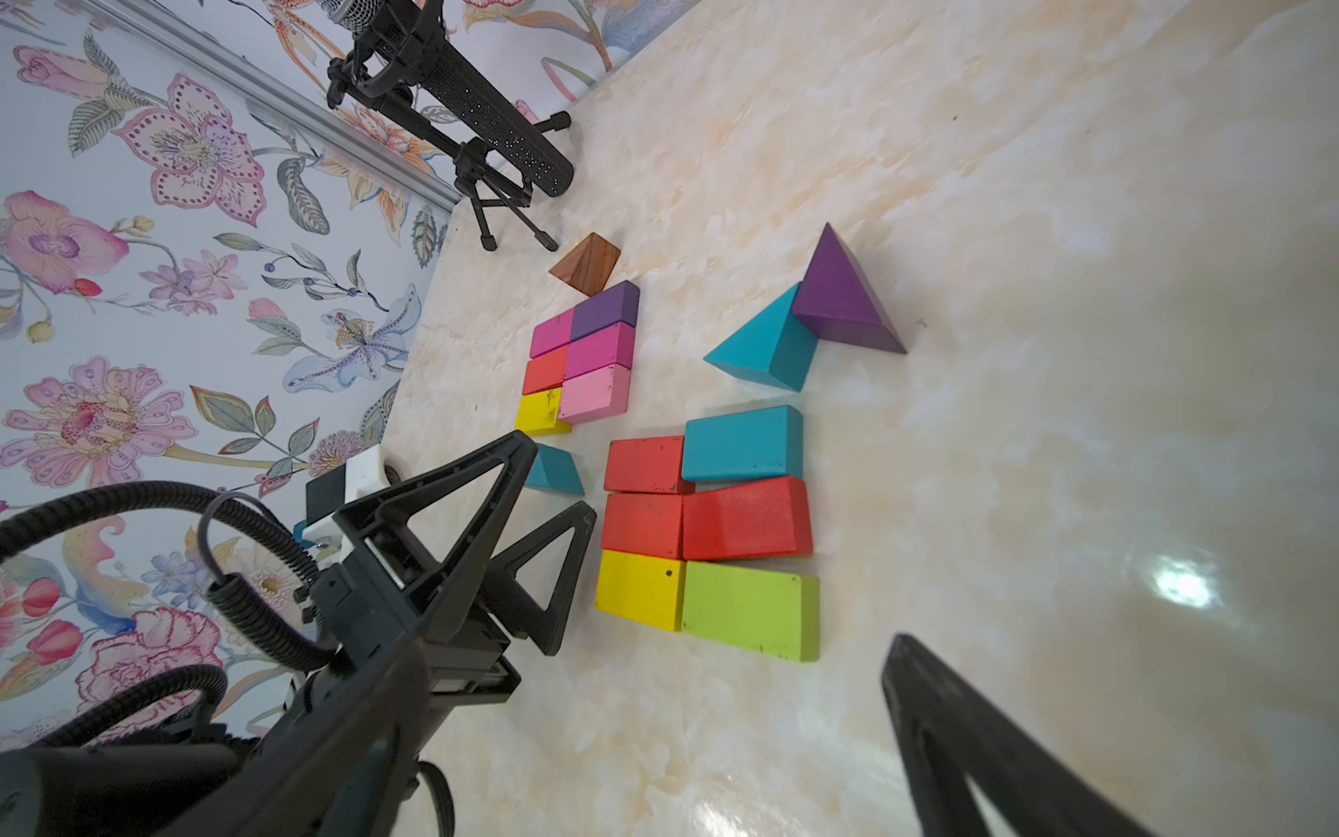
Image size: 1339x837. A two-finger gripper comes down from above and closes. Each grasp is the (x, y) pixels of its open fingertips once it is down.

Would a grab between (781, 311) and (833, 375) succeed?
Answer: Yes

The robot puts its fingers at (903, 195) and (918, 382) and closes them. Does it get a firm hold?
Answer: No

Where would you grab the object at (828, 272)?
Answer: [[752, 407], [877, 241]]

